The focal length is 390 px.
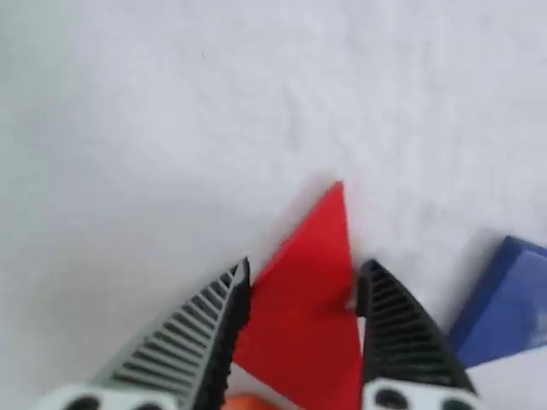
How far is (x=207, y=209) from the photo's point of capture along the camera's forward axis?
118mm

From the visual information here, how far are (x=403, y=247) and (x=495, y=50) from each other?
0.192ft

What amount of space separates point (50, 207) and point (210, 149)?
0.056 metres

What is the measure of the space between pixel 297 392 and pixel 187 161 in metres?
0.094

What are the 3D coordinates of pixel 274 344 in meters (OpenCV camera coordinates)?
(0.000, 0.048, 0.133)

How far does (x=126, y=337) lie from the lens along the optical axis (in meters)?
0.138

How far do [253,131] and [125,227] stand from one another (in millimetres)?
52

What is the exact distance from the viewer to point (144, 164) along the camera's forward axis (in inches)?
4.53

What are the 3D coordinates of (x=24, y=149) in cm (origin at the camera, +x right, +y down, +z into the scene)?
(-7.5, -1.7, 11.7)

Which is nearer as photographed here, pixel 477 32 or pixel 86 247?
pixel 477 32

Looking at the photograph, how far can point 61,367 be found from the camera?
0.147 metres

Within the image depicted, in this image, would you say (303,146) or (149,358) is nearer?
(149,358)

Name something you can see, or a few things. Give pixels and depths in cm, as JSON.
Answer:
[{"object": "red triangle", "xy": [308, 316], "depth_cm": 12.8}]

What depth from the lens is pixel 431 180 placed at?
0.111 m

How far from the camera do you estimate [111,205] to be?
121 millimetres

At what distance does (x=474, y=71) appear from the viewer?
0.099m

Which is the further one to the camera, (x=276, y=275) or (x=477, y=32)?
(x=276, y=275)

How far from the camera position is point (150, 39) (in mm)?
103
